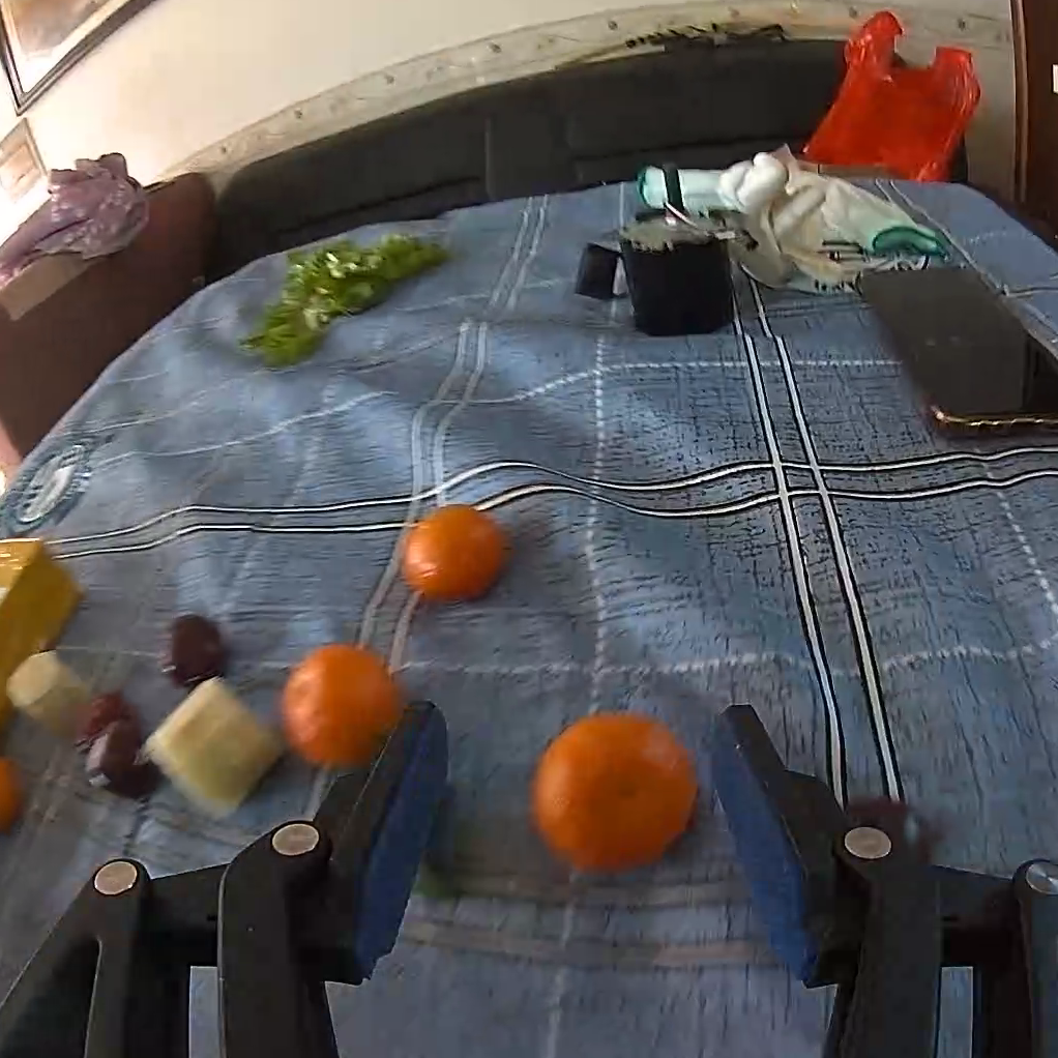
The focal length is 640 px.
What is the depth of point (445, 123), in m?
1.185
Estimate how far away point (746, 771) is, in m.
0.095
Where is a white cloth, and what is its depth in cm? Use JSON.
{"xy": [804, 222], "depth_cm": 30.0}
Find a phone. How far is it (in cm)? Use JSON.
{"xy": [975, 356], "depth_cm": 23.4}
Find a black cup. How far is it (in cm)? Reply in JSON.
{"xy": [677, 281], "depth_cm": 29.6}
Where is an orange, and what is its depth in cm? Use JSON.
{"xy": [613, 791], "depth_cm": 13.2}
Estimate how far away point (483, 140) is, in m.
1.193
